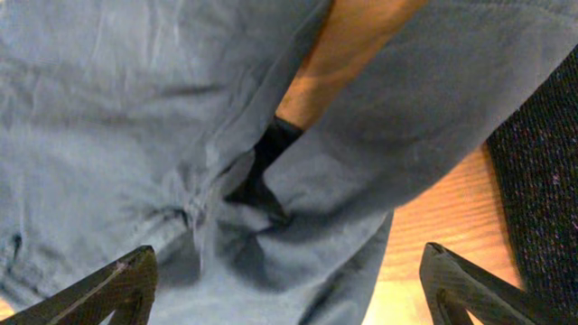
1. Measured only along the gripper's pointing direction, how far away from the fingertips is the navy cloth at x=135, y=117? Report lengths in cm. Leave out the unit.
17.8
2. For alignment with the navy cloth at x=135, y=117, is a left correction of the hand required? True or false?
True
